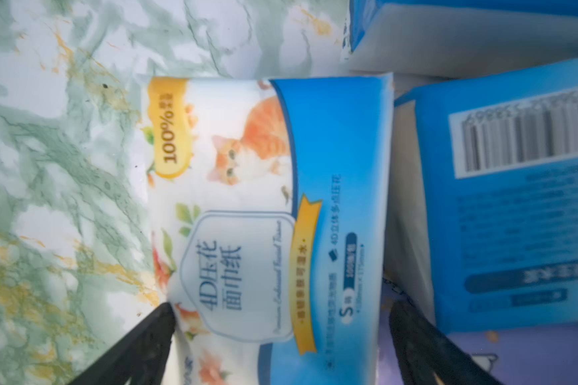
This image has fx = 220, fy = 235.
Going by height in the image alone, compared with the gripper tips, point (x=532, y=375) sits lower.
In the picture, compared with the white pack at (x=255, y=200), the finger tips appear lower.
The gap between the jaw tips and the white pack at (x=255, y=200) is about 51 mm.
